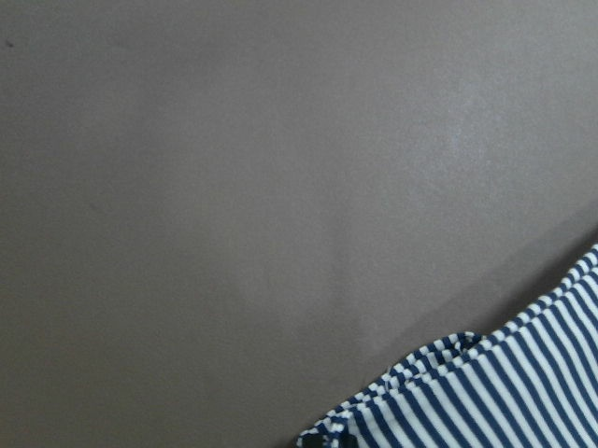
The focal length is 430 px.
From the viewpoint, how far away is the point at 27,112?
0.164 m

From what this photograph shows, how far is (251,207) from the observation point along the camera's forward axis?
6.82 inches

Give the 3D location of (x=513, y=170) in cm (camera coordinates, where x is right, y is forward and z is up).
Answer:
(9.8, 19.8, 2.6)

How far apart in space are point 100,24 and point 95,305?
0.368 feet

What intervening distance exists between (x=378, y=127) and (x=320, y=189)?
40 mm

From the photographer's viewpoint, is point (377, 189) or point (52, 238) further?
point (377, 189)

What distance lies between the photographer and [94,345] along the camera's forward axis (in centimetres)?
15.4

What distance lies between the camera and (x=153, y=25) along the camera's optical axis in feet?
0.588

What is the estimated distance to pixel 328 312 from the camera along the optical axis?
0.562 feet

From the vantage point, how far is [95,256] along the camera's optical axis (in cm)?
15.9

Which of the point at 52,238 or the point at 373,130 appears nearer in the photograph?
the point at 52,238

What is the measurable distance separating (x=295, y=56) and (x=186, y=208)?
3.22 inches

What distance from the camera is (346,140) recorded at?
186 mm

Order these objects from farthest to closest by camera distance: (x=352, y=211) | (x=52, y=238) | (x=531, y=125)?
1. (x=531, y=125)
2. (x=352, y=211)
3. (x=52, y=238)

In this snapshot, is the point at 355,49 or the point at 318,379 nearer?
the point at 318,379

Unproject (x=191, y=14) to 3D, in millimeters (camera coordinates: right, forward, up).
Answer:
(-46, 183, 90)

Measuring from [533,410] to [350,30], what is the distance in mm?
173

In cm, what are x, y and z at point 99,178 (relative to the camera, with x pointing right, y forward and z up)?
(-7.6, 16.4, 1.8)

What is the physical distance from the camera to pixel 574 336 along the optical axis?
168 mm

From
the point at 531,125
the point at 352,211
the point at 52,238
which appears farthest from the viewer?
the point at 531,125

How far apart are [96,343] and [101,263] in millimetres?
28

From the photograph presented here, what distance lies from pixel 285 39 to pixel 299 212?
3.03 inches

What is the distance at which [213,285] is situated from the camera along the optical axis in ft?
0.541
